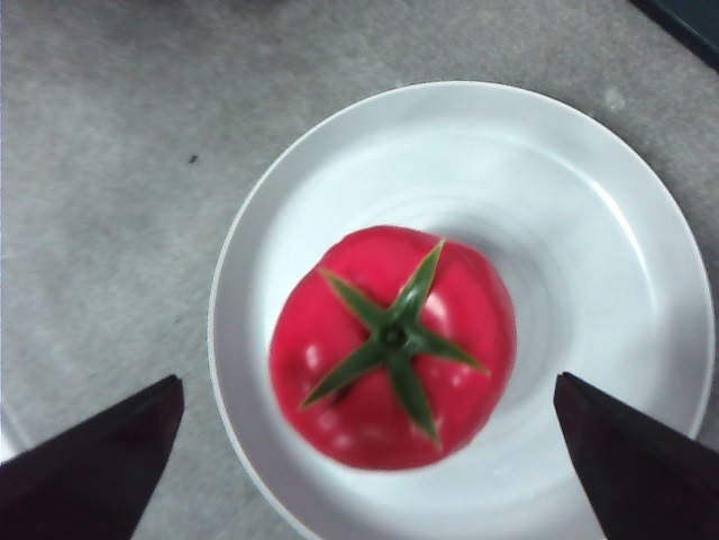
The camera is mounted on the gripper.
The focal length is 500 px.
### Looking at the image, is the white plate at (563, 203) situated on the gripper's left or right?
right

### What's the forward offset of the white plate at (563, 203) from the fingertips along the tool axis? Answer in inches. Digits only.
3.6

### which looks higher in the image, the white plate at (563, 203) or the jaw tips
The white plate at (563, 203)

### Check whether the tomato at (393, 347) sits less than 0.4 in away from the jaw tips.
No

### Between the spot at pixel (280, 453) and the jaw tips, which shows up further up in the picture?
The jaw tips

